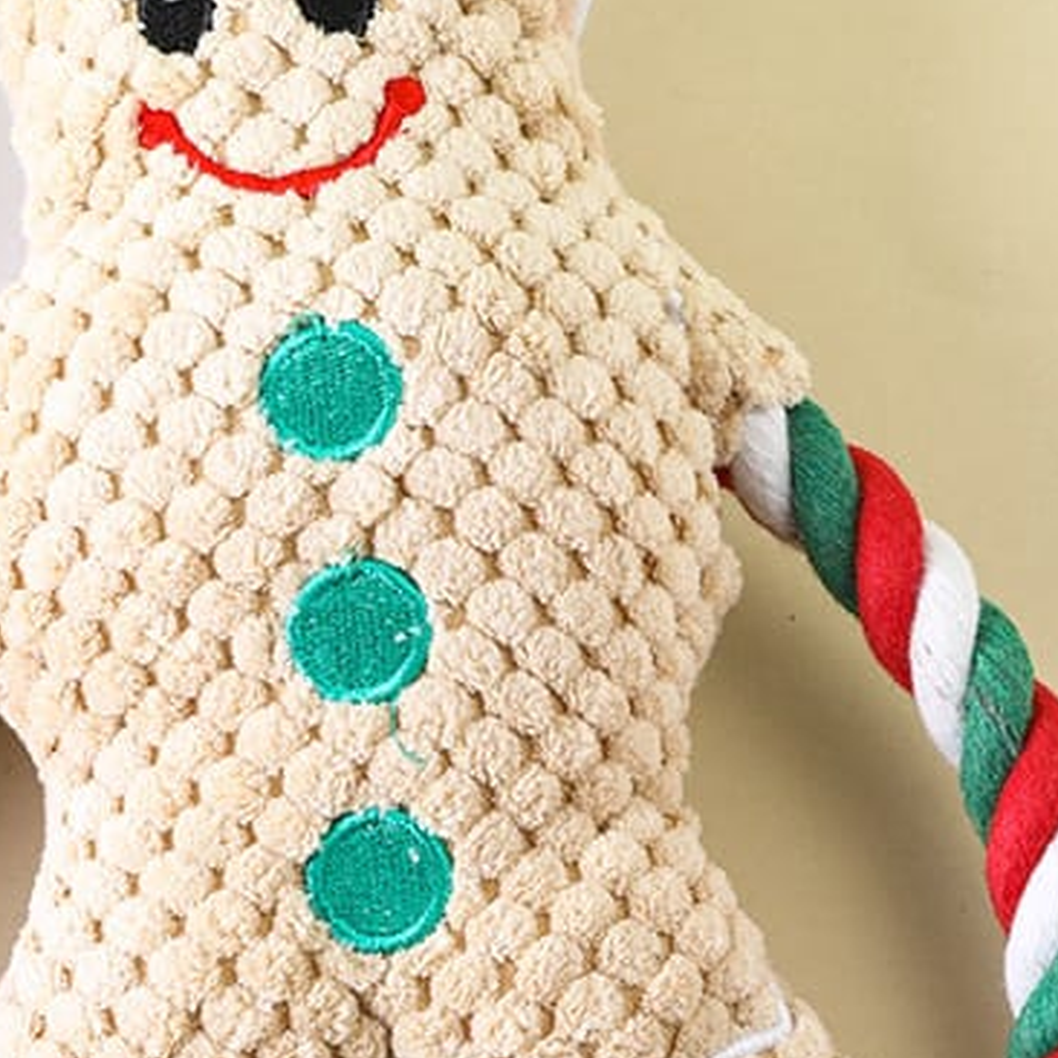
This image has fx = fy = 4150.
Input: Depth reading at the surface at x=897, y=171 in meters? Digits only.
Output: 0.605
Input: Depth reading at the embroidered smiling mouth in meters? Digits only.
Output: 0.512
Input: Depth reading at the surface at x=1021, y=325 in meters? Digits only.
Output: 0.595
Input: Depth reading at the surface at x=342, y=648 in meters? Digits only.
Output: 0.504
